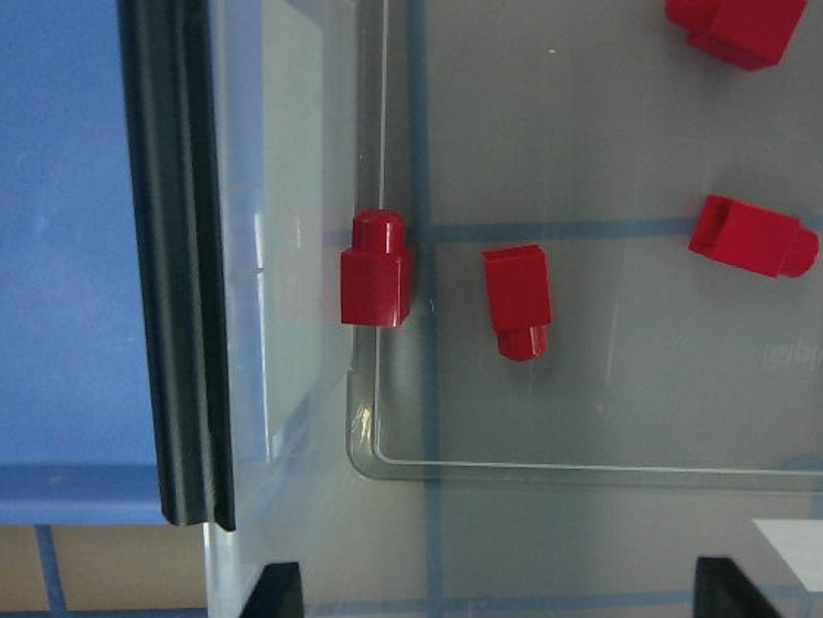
vertical gripper jog to the black bar near <163, 12> in wrist frame: Up: 14 centimetres.
the black bar near <163, 12> L/R of the gripper: Left.
estimated depth of the black bar near <163, 12>: 17 centimetres.
